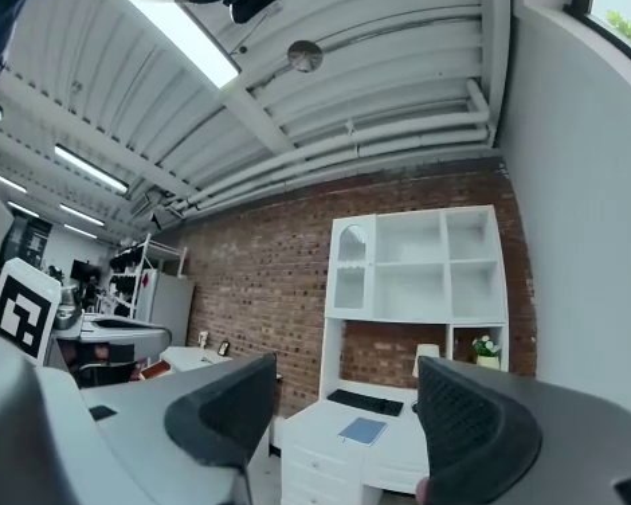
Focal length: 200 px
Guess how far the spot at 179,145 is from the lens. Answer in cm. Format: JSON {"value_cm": 219.9}
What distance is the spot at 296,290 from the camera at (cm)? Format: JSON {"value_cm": 177.2}
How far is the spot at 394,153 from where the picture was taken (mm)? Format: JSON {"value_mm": 1504}
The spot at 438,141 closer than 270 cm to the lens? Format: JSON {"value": true}
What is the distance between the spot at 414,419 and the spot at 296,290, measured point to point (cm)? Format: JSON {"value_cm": 130.4}
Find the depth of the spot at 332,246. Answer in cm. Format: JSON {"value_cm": 132.8}
